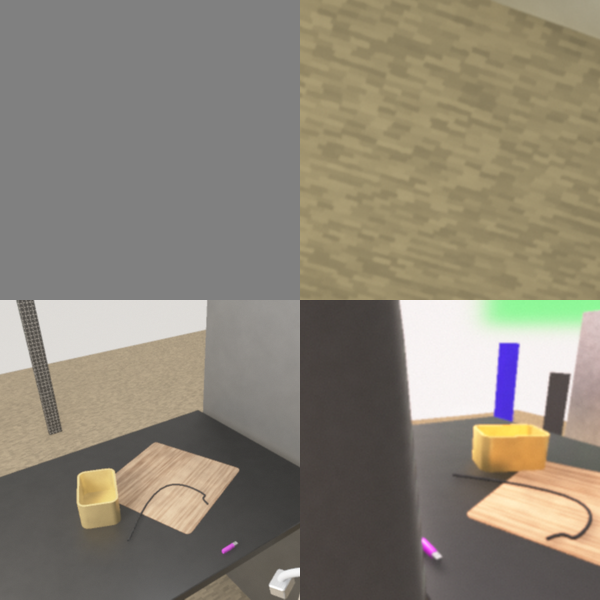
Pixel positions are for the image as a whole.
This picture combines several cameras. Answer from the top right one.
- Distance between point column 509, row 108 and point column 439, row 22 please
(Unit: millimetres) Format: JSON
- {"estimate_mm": 229}
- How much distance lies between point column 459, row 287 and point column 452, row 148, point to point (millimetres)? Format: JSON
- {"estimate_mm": 338}
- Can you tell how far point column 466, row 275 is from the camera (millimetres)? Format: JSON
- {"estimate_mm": 1220}
